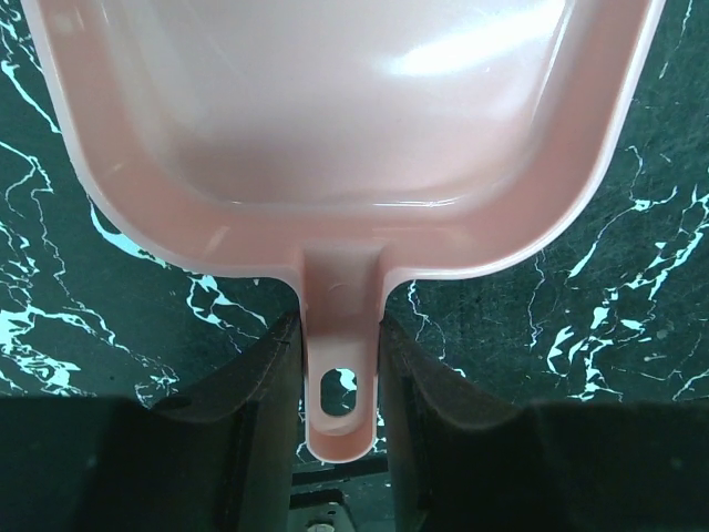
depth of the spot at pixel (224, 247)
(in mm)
The depth is 125 millimeters.
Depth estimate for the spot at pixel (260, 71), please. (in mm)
Estimated at 123 millimeters.
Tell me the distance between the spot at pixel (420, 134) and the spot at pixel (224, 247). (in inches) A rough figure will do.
Roughly 3 inches.
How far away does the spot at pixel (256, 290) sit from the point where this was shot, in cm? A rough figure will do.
That's 18 centimeters.
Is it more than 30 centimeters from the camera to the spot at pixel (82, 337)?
no
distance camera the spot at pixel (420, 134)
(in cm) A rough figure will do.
The depth is 13 centimeters.
